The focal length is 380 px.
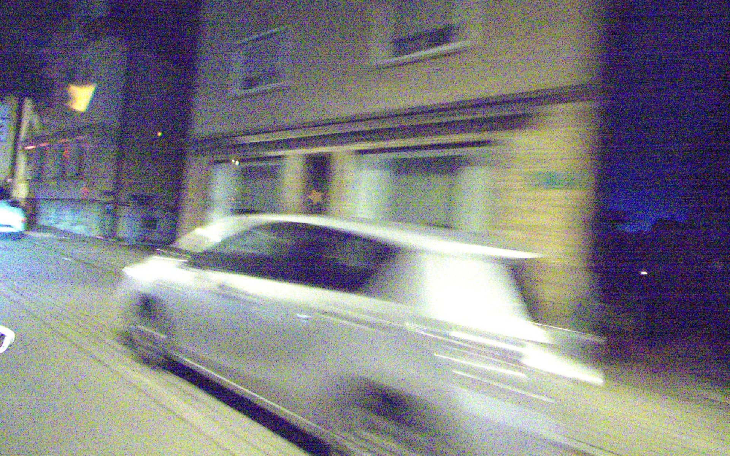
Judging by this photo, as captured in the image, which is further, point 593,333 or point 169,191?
point 169,191

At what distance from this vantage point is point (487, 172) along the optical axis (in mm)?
6207

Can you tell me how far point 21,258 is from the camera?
8.40 m

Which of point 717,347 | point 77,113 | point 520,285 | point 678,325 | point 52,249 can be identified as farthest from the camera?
point 77,113

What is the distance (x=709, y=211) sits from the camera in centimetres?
1976

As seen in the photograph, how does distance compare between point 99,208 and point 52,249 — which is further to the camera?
point 99,208

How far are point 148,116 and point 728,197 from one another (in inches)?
1075

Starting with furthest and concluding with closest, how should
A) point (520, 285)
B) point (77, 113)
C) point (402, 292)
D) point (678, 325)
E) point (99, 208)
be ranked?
point (77, 113) → point (99, 208) → point (678, 325) → point (402, 292) → point (520, 285)

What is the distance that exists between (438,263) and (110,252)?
37.0 feet

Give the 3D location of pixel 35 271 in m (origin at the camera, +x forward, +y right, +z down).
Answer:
(7.30, -6.45, 0.63)

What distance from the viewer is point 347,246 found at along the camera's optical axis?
2.54 metres

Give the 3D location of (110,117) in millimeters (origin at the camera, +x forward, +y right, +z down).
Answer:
(13846, -9455, -4294)

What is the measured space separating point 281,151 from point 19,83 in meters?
12.4

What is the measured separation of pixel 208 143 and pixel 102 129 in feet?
23.5

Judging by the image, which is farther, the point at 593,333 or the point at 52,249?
the point at 52,249

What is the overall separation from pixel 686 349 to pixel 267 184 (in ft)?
33.0

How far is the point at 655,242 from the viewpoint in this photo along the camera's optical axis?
55143 mm

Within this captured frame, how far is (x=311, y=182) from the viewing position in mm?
8374

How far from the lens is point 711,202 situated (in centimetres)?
2017

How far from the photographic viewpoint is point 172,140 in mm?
15793

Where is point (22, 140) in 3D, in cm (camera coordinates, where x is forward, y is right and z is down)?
(2163, -1985, -541)

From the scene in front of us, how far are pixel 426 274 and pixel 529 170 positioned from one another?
13.4ft

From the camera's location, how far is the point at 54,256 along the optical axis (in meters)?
9.25
